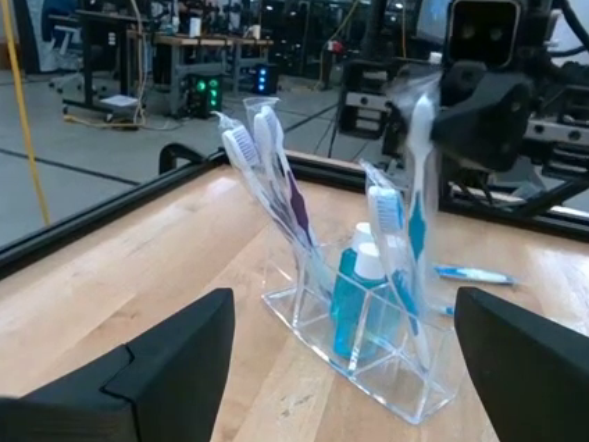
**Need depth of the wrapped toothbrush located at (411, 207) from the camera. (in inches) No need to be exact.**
10 in

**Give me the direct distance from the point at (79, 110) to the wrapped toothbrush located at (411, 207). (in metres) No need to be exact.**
4.01 m

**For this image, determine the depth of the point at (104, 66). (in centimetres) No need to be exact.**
368 cm

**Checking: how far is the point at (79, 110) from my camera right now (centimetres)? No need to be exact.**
371 cm

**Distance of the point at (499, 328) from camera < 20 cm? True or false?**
true

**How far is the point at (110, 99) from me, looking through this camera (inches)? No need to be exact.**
138 in

